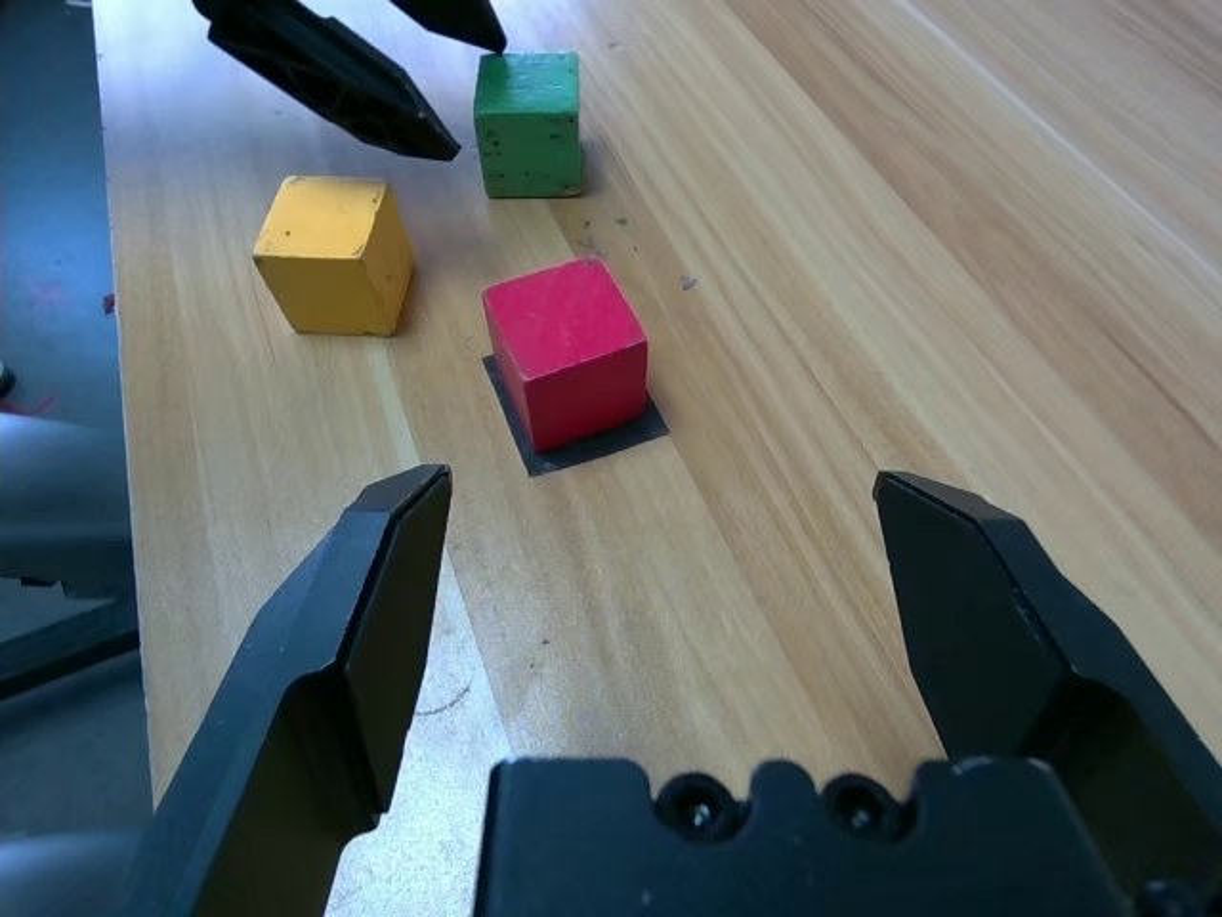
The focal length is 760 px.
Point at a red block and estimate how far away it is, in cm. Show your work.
Pixel: (569, 348)
Opposite edges: (544, 271), (597, 430)
Apparent span = sqrt((597 - 544)^2 + (430 - 271)^2) = 168 px
Actual span: about 5.3 cm
Distance = focal length * actual span / apparent span = 760 * 5.3 / 168 = 24.0 cm
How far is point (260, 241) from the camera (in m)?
0.249
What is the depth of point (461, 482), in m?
0.243
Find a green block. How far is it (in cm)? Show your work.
Pixel: (527, 96)
Opposite edges: (526, 53), (530, 195)
Apparent span = sqrt((530 - 526)^2 + (195 - 53)^2) = 142 px
Actual span: about 5.4 cm
Distance = focal length * actual span / apparent span = 760 * 5.4 / 142 = 28.9 cm
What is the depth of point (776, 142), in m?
0.332
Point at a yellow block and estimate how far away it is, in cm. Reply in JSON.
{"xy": [333, 249], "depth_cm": 24.6}
